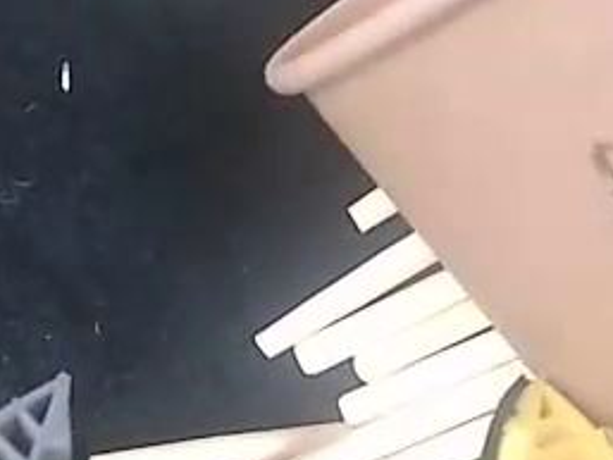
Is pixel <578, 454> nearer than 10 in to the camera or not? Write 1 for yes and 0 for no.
1
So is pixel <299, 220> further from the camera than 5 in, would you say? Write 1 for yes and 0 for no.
1
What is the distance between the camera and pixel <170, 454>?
about 6.6 in
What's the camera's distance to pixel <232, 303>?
about 6.5 in
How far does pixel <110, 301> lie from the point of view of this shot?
about 6.4 in
